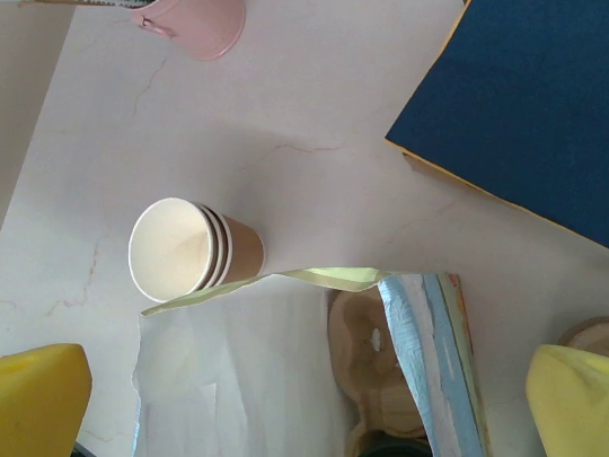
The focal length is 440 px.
Question: If I widen the canvas only on the side where the brown cardboard carrier seen at (363,350) lies relative to the gripper, do I extend the right or left edge?
Answer: Right

Question: Relative to the brown cardboard carrier seen at (363,350), is a leftward gripper move in the camera view a move toward or away from it?
Answer: Away from

